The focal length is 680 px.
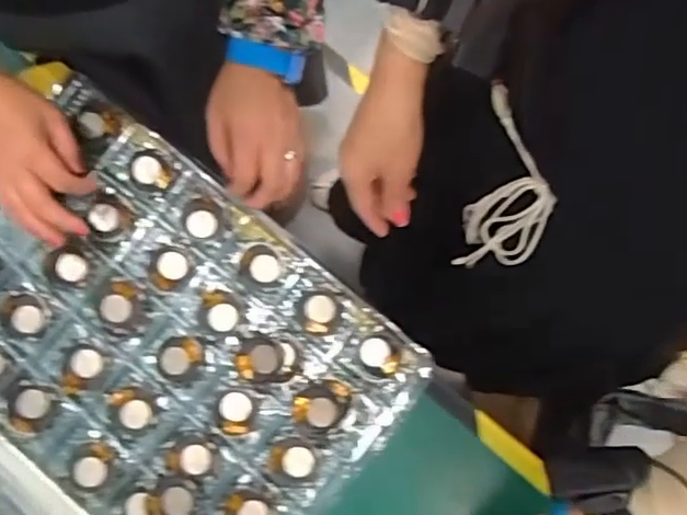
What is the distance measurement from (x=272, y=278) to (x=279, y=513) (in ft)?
0.685

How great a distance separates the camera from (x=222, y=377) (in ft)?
2.054

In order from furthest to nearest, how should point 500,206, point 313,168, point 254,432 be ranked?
point 313,168 → point 254,432 → point 500,206

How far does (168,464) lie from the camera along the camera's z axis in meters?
0.605

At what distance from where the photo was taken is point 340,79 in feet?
4.673

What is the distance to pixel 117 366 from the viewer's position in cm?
62.9

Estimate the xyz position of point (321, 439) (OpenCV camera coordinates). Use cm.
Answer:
(-2.0, 16.3, 60.8)

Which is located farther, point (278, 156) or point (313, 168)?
point (313, 168)

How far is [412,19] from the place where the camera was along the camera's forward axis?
1.448ft

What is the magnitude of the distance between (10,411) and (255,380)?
0.222 meters

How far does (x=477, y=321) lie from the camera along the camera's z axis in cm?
71.6

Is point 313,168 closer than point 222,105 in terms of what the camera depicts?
No

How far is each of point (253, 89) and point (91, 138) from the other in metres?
0.179

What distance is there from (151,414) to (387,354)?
0.221 m

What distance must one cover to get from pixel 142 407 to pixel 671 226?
45.7 cm

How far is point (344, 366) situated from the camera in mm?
619

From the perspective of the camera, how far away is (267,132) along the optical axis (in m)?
0.579

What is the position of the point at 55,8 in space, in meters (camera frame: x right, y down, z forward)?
(-0.239, -0.207, 0.560)

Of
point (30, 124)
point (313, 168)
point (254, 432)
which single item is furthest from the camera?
point (313, 168)

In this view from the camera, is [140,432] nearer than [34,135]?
No

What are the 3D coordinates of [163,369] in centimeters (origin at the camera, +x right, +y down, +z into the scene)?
(-16.5, 10.3, 62.2)

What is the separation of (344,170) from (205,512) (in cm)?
33.0

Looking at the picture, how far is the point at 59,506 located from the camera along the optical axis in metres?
0.606
